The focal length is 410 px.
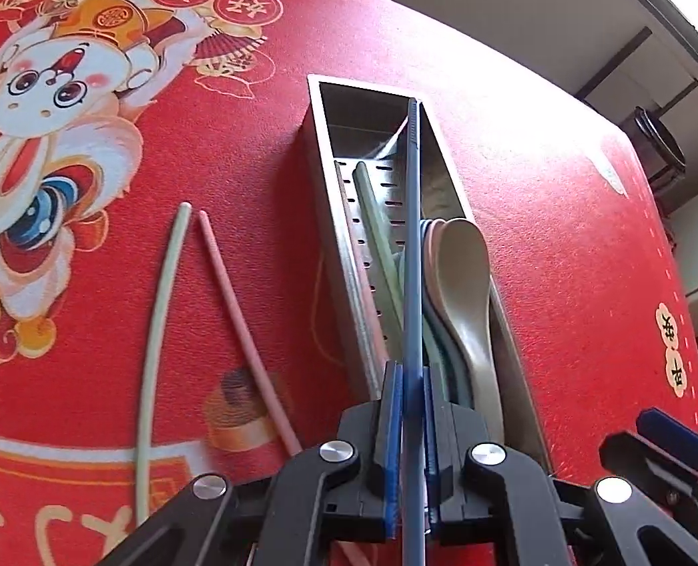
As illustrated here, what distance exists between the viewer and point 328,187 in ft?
0.716

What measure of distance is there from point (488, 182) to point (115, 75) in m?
0.323

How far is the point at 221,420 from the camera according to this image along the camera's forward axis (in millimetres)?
188

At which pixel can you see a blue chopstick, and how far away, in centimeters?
(411, 251), 14.8 centimeters

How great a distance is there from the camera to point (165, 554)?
5.6 cm

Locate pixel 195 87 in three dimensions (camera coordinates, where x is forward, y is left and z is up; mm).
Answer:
(266, 119, 142)

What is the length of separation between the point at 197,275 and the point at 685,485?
24.8 centimetres

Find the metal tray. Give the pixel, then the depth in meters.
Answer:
(338,225), 0.209 meters

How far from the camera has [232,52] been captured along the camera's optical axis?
29.4 cm

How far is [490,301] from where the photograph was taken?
22.8 cm

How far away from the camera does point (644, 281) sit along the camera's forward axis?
376mm

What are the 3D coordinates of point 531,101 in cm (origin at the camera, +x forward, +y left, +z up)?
(44.4, -22.4, 23.1)

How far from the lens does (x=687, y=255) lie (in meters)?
1.319

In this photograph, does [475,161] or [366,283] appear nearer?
[366,283]

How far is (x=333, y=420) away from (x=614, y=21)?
1.409 m

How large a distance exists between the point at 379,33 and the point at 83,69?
29.9 cm

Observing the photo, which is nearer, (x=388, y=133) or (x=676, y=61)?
(x=388, y=133)

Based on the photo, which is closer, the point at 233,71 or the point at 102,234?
the point at 102,234

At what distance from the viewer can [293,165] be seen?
26.8cm
